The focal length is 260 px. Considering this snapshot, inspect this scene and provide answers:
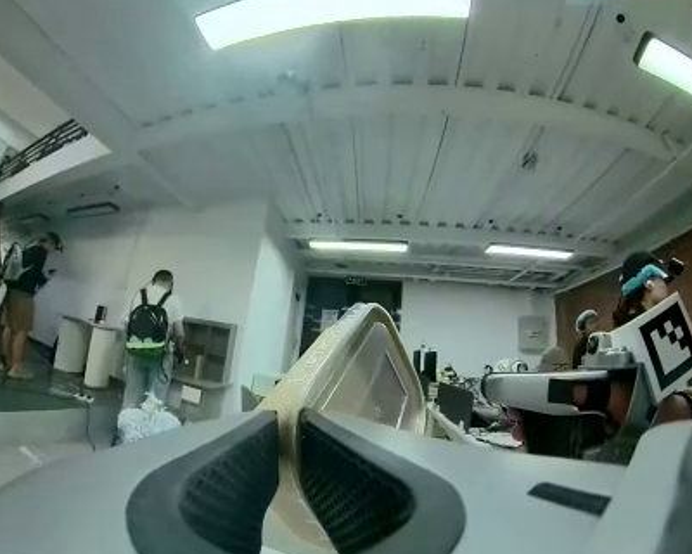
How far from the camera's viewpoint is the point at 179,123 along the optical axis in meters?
1.891

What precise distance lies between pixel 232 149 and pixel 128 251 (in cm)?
247.5

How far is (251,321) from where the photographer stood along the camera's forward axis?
9.480ft

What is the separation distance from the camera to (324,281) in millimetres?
5857

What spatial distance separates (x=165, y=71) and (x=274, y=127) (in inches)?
42.09

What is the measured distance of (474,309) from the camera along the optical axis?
5704 mm

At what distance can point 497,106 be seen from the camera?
176.0 centimetres

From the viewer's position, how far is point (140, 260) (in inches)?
122.27

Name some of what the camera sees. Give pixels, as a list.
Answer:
- tan container [362, 362]

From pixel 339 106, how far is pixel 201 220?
2464mm

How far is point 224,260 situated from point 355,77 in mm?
2434

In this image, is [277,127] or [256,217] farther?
[256,217]

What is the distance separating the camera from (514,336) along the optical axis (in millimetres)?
5512

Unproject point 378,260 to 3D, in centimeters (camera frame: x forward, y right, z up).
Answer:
(530.2, 64.2, 32.8)

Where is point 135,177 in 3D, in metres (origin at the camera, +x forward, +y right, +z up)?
(2.741, -2.803, 1.426)

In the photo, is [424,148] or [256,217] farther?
[256,217]

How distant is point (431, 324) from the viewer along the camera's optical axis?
5630mm
